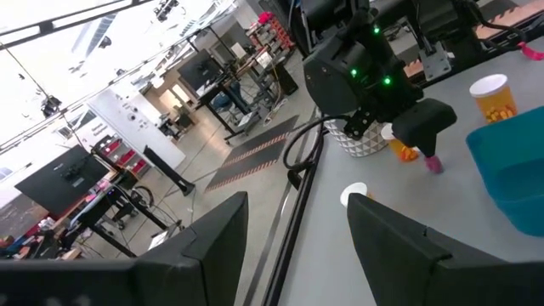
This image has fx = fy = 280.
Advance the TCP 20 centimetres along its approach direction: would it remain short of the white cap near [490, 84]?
yes
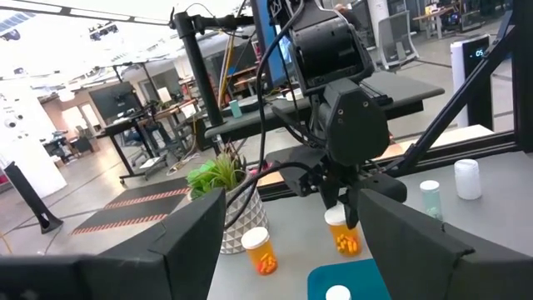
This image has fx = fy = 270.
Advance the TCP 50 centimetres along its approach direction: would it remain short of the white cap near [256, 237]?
no
